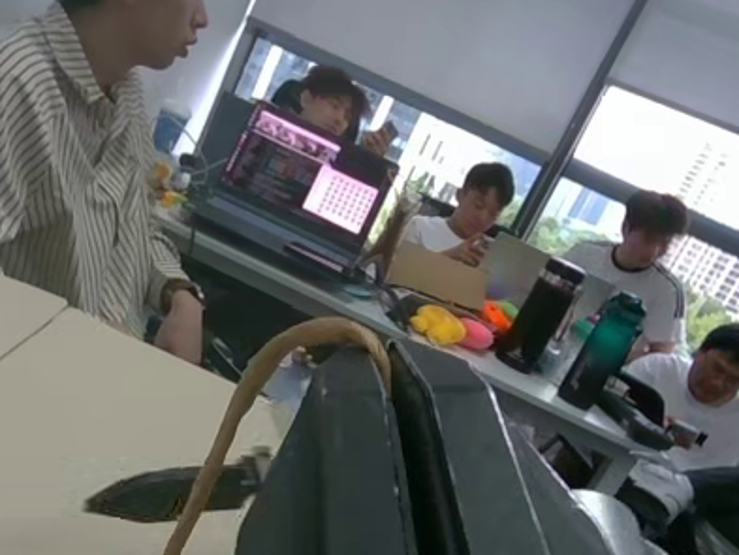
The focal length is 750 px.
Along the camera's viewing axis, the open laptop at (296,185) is 54.8in out.
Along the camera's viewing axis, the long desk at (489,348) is 54.3in out.
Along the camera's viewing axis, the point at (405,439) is 3.0in out.
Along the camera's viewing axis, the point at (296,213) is 55.0in out.
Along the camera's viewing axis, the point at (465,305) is 55.6in out.
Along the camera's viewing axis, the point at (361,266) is 54.9in out.
